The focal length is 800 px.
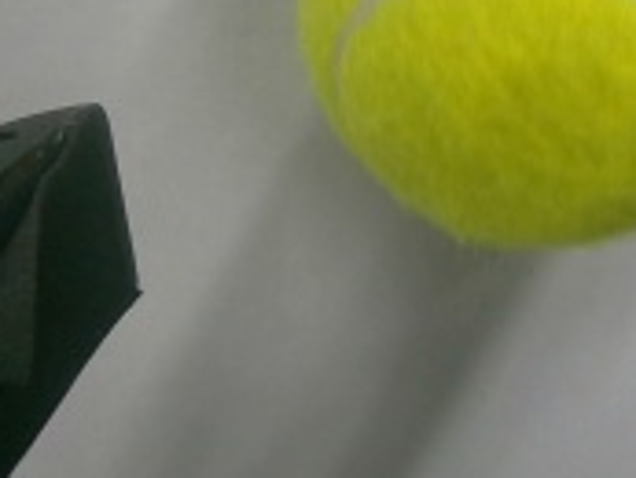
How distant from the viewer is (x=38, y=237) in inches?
3.03

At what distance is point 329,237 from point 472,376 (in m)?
0.037

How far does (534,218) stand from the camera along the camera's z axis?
0.091 metres

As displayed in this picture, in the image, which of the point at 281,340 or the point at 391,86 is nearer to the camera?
the point at 391,86

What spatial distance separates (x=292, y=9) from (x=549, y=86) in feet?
0.222

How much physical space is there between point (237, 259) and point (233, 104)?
26 mm

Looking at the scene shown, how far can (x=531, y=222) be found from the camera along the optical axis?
0.302 feet

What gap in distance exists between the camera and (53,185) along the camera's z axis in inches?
3.11

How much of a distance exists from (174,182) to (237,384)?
0.036 m

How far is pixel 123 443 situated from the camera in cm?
14.2

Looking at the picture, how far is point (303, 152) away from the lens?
140mm

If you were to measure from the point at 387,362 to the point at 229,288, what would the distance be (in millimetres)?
30

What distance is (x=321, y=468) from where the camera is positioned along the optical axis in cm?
14.5

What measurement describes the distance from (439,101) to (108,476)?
9.1 cm

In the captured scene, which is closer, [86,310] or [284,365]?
[86,310]

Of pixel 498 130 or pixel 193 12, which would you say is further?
pixel 193 12

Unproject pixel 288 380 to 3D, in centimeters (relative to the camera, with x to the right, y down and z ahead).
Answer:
(-0.4, 2.4, 14.3)

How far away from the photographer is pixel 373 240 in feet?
0.466

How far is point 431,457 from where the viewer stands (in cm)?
14.7

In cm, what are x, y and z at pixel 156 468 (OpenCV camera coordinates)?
(-2.5, 3.8, 14.3)

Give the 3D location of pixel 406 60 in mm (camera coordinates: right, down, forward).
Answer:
(10, -19, 86)
